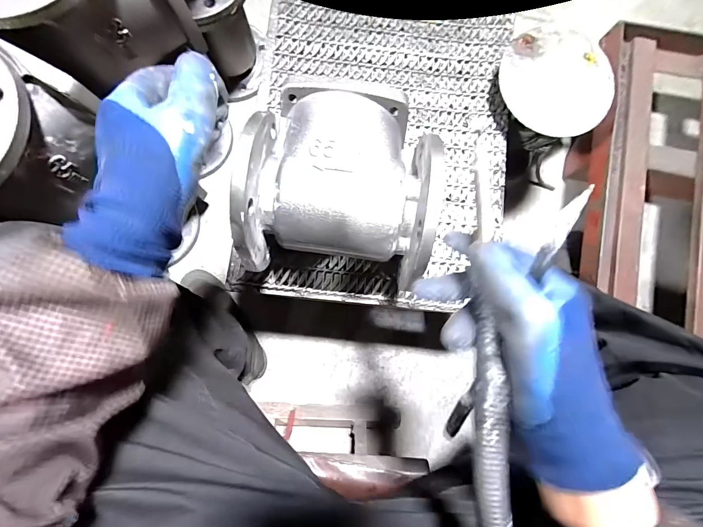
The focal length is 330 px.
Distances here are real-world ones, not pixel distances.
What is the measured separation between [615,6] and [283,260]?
3.071 ft

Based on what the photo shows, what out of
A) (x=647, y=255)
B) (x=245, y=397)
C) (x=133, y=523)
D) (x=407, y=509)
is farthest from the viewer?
(x=647, y=255)

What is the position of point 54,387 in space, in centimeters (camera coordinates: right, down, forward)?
(-15.5, 6.5, 17.3)

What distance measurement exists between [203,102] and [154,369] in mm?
221

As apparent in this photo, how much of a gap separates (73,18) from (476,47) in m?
0.530

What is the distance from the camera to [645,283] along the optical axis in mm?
719

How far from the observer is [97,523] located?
0.247m

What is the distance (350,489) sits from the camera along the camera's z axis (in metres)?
0.393

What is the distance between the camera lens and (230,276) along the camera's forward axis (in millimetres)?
469

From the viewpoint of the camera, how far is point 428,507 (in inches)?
11.82

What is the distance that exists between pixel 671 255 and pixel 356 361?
65.3 cm

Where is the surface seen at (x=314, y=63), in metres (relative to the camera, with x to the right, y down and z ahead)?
(-0.057, -0.312, 0.519)

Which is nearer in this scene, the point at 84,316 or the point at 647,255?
the point at 84,316

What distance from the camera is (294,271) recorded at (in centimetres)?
48.0

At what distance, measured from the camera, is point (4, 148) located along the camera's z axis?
288 mm

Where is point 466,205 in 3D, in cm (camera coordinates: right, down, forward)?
(17.3, -8.7, 49.9)

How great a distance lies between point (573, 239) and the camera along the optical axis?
62.6 centimetres

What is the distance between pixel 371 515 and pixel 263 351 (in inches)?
15.24

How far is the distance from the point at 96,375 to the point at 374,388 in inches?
21.39

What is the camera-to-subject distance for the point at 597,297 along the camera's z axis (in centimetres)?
43.6

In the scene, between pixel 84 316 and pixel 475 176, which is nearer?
pixel 84 316

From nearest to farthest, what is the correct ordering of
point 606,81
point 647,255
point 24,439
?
point 24,439
point 606,81
point 647,255

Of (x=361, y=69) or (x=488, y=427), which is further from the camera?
(x=361, y=69)
